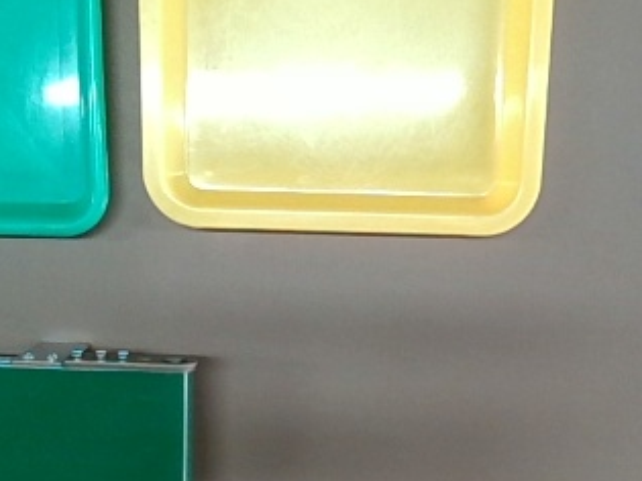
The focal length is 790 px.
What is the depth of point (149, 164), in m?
0.52
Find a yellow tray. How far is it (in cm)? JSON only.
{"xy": [347, 3], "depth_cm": 52.6}
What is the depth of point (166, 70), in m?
0.52
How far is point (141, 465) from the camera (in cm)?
51.5
